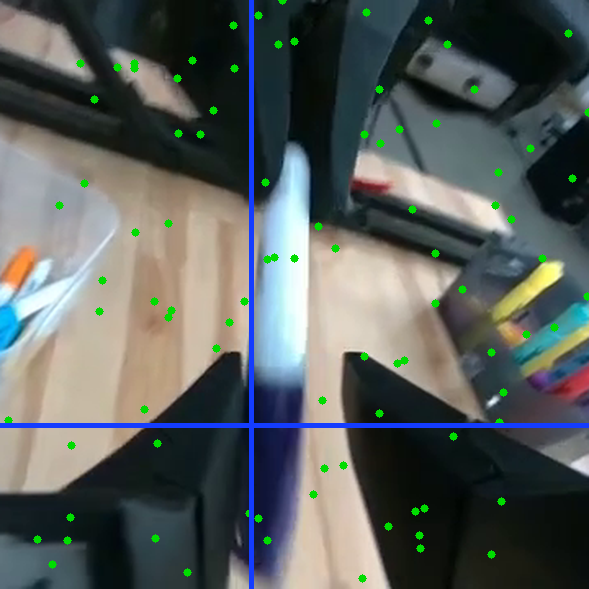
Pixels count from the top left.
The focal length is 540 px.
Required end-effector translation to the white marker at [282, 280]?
Roughly 0.5 cm left, 2.2 cm up and 0.0 cm back.
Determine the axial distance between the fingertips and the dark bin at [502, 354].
33.0 cm forward.
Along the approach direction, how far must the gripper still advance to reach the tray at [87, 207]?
33.1 cm forward.
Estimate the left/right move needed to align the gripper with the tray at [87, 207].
I'd say 14.6 cm left.
